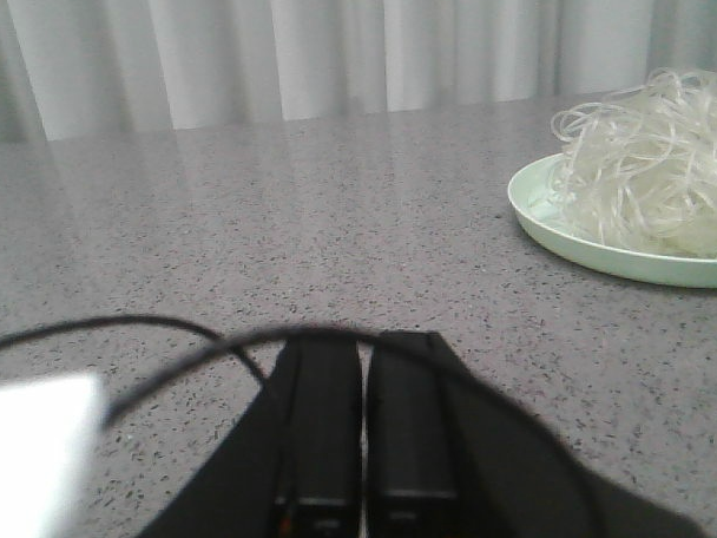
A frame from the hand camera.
1. Could you tell me how far apart the pale green plate at (x=578, y=244) and the surface at (x=651, y=263) really are, in centimeters? Tell me briefly.
Estimated: 3.5 cm.
2. For this image, determine the depth of the pale green plate at (x=578, y=244). I need it in centimeters. Tell me briefly.
Around 29.3 cm.
3. How far is it from the surface at (x=451, y=421) over to the vermicelli at (x=655, y=163), in centimeters? Tell me briefly.
Straight line: 24.1 cm.
4. Say how much deeper the surface at (x=697, y=35) sits than the vermicelli at (x=655, y=163). I need it in centimeters. Tell me briefly.
The surface at (x=697, y=35) sits 39.6 cm further back.
5. depth of the surface at (x=72, y=334)
I need it in centimeters. Tell me briefly.
29.5 cm.
